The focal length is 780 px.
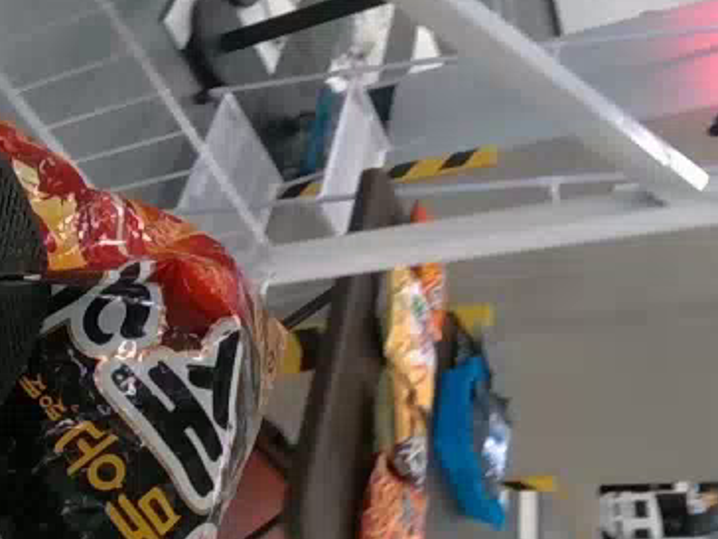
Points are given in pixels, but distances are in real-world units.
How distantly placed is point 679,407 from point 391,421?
3.496 ft

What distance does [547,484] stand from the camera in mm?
2329

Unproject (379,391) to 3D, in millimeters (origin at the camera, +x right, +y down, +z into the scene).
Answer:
(31, 194, 1234)

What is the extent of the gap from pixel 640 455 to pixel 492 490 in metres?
0.731

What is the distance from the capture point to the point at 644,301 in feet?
5.757

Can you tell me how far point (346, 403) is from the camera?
45.64 inches

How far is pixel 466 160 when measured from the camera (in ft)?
7.322

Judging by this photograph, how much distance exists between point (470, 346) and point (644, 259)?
1.457ft

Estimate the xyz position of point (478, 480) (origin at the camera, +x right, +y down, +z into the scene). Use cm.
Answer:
(23.2, 41.6, 154.1)

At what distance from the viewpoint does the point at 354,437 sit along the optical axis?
115.5 centimetres

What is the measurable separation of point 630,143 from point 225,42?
7.270 feet

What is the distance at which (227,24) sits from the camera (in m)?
2.455

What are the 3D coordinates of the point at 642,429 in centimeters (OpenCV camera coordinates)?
(72.5, 41.2, 204.1)

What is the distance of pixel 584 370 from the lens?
6.301 feet

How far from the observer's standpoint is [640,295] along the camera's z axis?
1762 millimetres

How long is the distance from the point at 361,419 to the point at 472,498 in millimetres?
500

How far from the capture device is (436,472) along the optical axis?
1.517 m

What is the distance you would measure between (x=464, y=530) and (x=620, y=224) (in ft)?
4.565
